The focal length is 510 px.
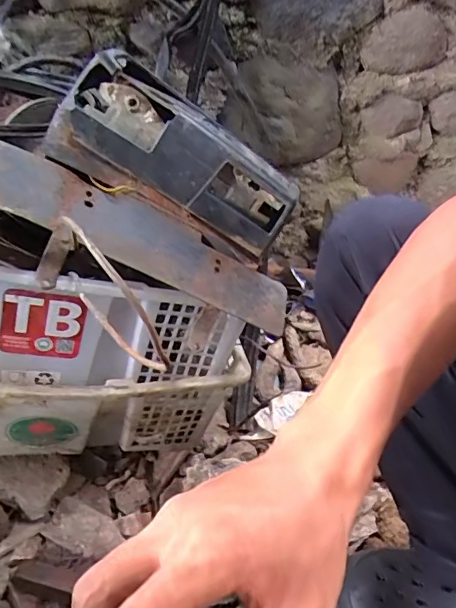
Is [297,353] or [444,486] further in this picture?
[297,353]

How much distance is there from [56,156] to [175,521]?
38.9 centimetres

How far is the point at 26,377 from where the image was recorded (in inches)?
21.29

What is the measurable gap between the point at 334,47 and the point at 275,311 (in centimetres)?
54.6

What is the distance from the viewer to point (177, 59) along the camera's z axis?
79.5 centimetres

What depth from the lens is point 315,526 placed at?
217 mm

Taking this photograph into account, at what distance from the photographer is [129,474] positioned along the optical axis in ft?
2.270

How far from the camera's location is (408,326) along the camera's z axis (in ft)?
0.982

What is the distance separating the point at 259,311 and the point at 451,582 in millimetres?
328

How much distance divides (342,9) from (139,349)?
664 millimetres

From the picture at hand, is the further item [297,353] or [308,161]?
[308,161]

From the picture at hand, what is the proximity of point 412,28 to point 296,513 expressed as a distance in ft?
2.919

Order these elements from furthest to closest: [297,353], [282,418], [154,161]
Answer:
1. [297,353]
2. [282,418]
3. [154,161]

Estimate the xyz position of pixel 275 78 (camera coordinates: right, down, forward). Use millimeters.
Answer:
(79, -377, 858)

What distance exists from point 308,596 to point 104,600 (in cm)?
8.1

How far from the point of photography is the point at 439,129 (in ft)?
3.210

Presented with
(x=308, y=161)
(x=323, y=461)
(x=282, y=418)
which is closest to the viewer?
(x=323, y=461)

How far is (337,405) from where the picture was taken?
272 millimetres

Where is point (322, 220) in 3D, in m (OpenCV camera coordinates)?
(0.188, -0.168, 1.027)

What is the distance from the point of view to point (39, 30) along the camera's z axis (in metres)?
0.732

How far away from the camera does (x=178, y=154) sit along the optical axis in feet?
1.679

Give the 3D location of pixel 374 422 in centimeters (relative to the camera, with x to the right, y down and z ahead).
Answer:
(7.4, 6.0, 26.0)
